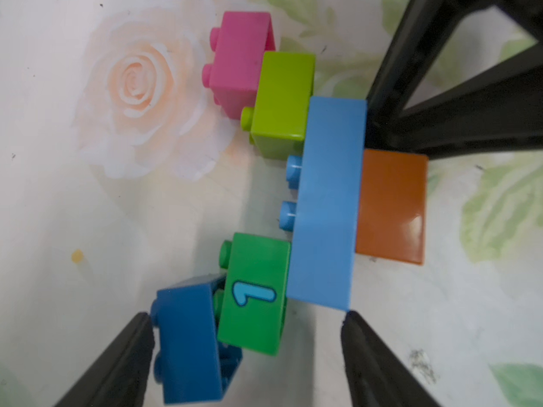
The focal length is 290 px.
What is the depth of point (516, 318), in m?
0.105
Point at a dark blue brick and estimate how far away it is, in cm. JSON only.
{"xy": [190, 349], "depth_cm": 9.4}
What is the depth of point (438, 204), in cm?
11.7
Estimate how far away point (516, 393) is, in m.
0.100
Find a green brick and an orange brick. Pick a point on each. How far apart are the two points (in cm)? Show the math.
Green brick: at (254, 291), depth: about 9.3 cm
Orange brick: at (391, 206), depth: about 9.1 cm
Offset in the image plane: about 5.0 cm
Depth offset = 9.3 - 9.1 = 0.2 cm
Straight-line distance = sqrt(offset in the image plane^2 + depth offset^2) = sqrt(5.0^2 + 0.2^2) = 5.0 cm
